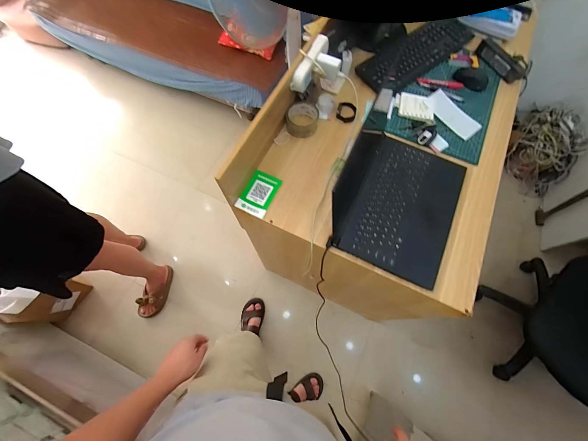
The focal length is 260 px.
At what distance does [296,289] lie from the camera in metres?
1.351

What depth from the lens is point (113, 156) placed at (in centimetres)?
152.0

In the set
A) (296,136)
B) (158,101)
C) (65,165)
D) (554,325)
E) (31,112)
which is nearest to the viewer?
(296,136)

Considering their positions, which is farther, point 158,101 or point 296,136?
point 158,101

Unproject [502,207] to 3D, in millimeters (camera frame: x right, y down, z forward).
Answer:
(1240, -77, 1555)

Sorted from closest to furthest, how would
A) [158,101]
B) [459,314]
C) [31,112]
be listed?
[459,314] → [31,112] → [158,101]

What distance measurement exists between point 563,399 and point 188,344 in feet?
4.884

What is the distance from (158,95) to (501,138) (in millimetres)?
1908

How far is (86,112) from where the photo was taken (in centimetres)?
144.3

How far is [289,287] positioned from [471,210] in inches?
36.29

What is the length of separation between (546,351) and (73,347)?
196.6 centimetres

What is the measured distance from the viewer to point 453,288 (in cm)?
59.0

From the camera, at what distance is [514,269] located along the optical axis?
4.579 ft

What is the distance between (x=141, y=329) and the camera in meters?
1.332

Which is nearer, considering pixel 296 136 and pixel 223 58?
pixel 296 136

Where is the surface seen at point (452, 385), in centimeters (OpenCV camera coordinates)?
(71.5, 74.8, 118.3)

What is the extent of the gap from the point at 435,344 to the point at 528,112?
1300 millimetres

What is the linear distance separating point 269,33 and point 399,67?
87.0 cm

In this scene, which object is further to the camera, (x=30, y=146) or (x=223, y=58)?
(x=223, y=58)

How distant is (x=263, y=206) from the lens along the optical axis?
2.175 feet

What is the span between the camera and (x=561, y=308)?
100.2 centimetres

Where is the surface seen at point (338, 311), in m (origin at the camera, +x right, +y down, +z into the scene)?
(0.225, 0.454, 1.312)

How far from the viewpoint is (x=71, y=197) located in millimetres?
1393
